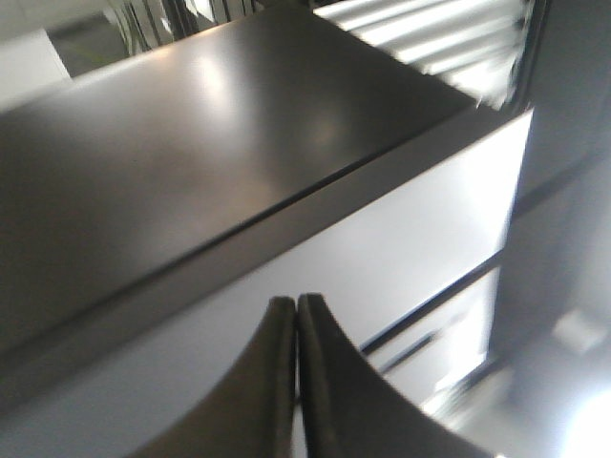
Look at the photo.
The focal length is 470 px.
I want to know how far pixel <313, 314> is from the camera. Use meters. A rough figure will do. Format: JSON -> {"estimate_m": 0.10}
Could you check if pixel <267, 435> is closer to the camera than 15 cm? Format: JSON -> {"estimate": true}
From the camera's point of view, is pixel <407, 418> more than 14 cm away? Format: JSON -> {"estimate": false}
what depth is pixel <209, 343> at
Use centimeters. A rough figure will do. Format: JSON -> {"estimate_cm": 65}
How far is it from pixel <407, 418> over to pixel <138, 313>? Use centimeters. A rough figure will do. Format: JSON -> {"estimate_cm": 57}
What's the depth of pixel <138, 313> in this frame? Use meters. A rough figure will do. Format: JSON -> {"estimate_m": 0.58}
